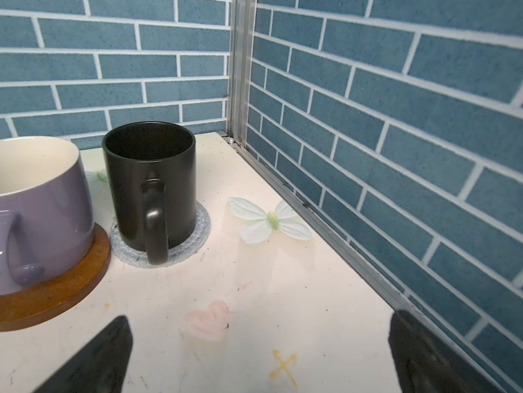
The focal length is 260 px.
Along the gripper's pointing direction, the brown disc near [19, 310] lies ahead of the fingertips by 71 millimeters.
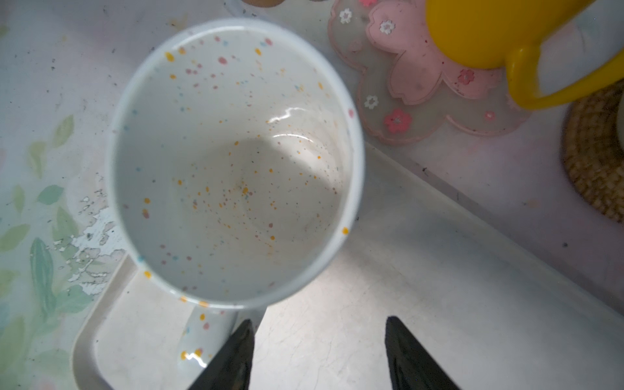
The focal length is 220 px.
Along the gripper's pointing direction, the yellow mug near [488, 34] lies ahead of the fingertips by 81 millimeters.
